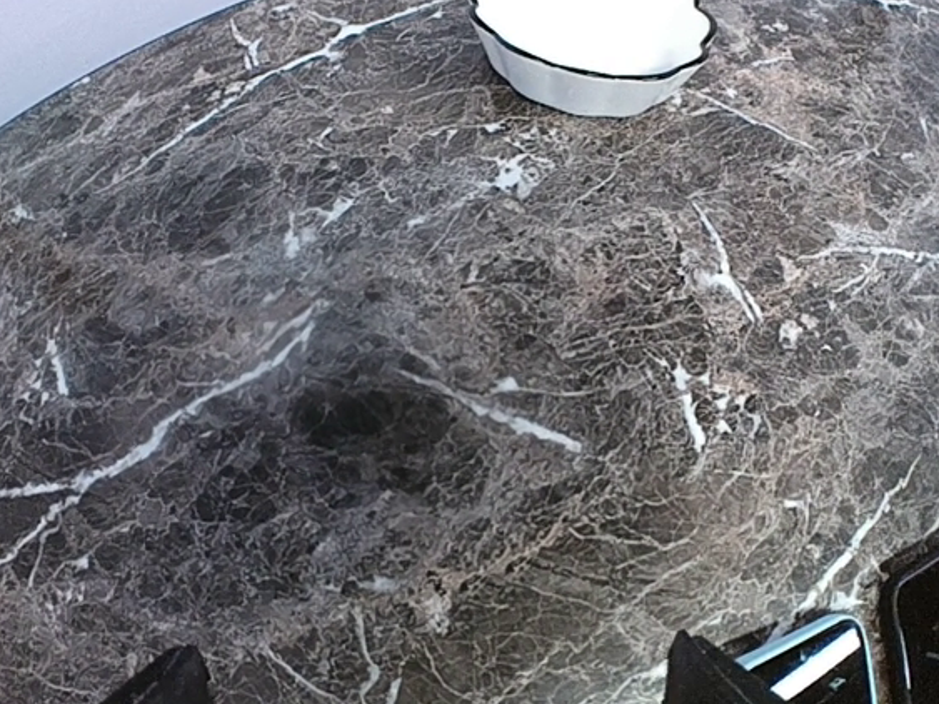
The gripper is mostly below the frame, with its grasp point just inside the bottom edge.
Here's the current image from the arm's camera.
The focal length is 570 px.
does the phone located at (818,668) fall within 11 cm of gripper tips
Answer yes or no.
No

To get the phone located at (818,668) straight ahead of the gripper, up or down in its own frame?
Down

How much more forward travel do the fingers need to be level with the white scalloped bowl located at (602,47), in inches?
11.2 in

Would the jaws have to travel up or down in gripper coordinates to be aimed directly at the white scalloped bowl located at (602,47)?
Up

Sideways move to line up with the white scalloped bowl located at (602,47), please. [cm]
10.2 cm to the right

